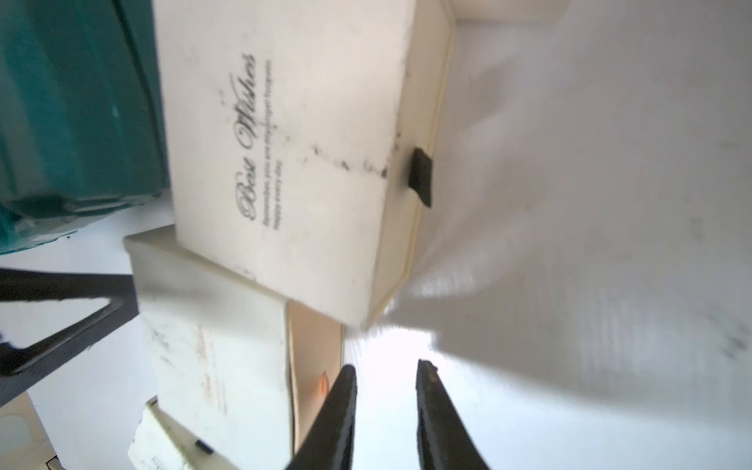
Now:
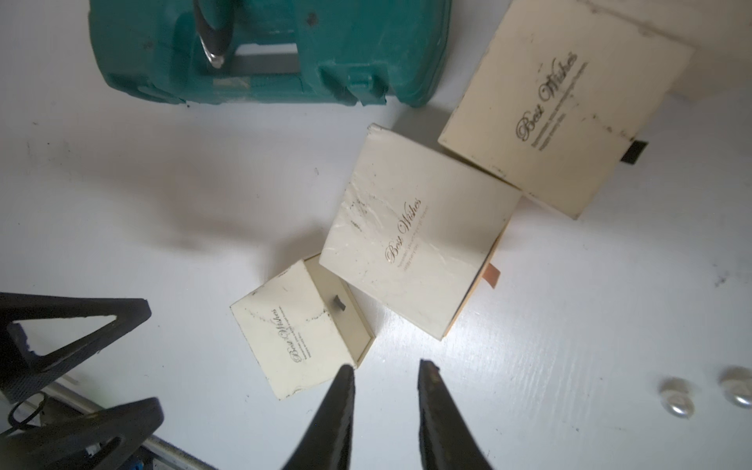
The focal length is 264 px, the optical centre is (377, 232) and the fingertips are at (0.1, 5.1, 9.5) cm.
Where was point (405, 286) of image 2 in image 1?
[235, 435]
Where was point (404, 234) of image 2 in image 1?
[207, 368]
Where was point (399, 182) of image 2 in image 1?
[175, 303]
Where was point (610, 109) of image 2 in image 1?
[332, 126]
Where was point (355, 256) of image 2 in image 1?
[182, 398]
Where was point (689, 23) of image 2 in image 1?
out of view
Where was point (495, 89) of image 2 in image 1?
[190, 151]
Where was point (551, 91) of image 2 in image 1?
[249, 130]
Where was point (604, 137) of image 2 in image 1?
[344, 182]
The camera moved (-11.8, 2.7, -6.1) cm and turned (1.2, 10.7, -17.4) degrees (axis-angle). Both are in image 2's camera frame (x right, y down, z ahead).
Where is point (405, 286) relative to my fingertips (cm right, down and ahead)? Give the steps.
Same point in image 1: (235, 435)
Lens distortion: small
Corrected for the turn = (235, 435) rotated by (-1.2, -10.7, 17.4) degrees = (92, 408)
Disparity in x = 92 - 405 = -313 px
Pixels from centre = 92 - 377 = -285 px
Depth = (focal length · move right - pixels from centre · move ahead) / disparity = (264 · (-11.8) - (-285) · (-6.1)) / (-313) = (-3115.2 - 1738.5) / (-313) = -4853.7 / (-313) = 15.5 cm
Right of the camera ≈ 1.6 cm
Down from the camera ≈ 2.9 cm
From the fingertips = (right, down, depth) - fingertips = (1.6, 2.9, 15.5) - (0.1, 5.1, 9.5) = (1.5, -2.2, 6.0) cm
Between the fingers? no
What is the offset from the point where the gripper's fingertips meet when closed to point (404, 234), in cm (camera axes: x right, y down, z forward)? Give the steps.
Same point in image 1: (207, 368)
Lens distortion: small
Corrected for the turn = (207, 368) rotated by (-1.2, -10.7, 17.4) degrees = (82, 323)
Disparity in x = 82 - 404 = -322 px
Pixels from centre = 82 - 377 = -295 px
Depth = (focal length · move right - pixels from centre · move ahead) / disparity = (264 · (-11.8) - (-295) · (-6.1)) / (-322) = (-3115.2 - 1799.5) / (-322) = -4914.7 / (-322) = 15.3 cm
Right of the camera = (x - centre x) · depth / focal length = (404 - 377) · 15.3 / 264 = 1.6 cm
Down from the camera = (y - centre y) · depth / focal length = (234 - 232) · 15.3 / 264 = 0.1 cm
From the fingertips = (right, down, depth) - fingertips = (1.6, 0.1, 15.3) - (0.1, 5.1, 9.5) = (1.5, -5.0, 5.8) cm
Between the fingers? no
